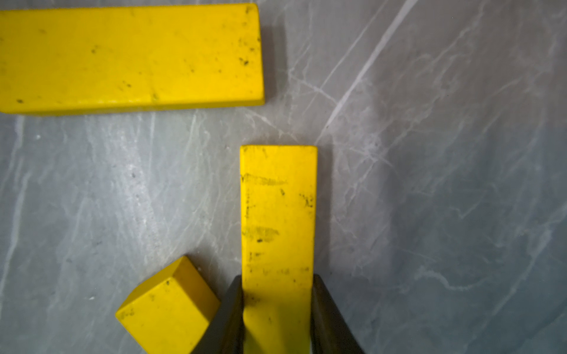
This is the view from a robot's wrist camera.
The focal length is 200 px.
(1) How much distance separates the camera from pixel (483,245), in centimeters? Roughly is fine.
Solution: 10
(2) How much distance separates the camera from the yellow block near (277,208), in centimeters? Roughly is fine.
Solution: 8
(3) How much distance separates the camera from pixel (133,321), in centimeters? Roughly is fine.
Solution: 8
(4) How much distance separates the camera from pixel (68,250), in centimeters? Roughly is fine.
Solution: 9
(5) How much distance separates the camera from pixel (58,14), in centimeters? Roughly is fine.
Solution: 6
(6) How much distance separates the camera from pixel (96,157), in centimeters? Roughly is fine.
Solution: 8
